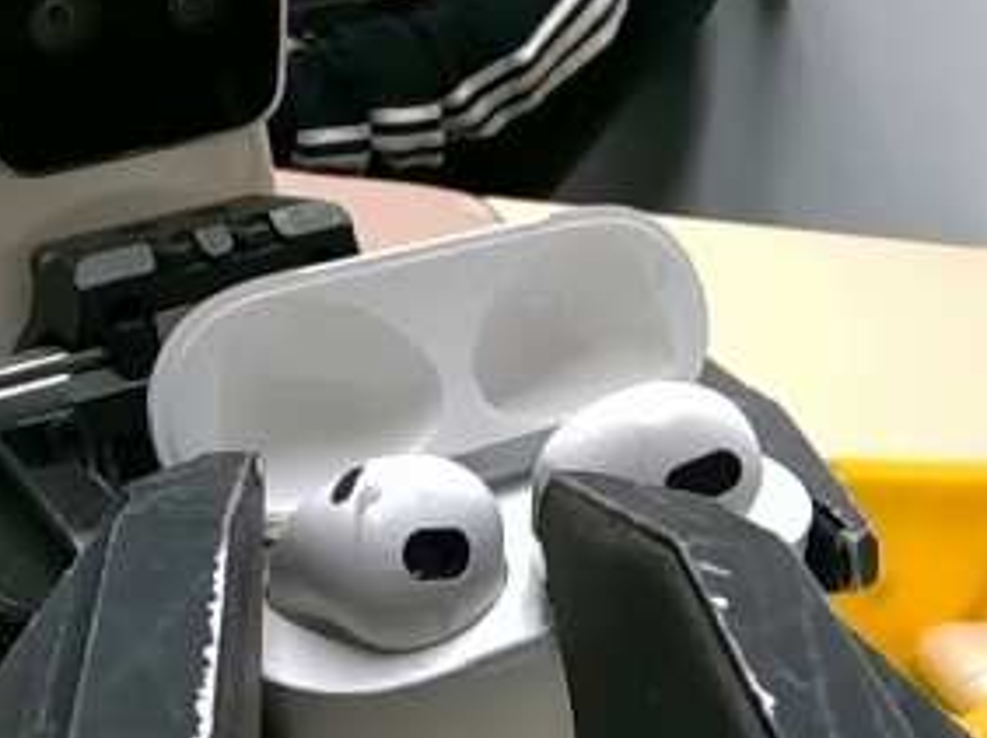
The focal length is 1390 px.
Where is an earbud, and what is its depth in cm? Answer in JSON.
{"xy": [390, 540], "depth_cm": 10.5}
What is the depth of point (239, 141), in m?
0.190
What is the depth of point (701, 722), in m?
0.071
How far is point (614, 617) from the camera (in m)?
0.085
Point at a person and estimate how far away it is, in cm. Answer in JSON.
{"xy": [509, 5], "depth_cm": 95.8}
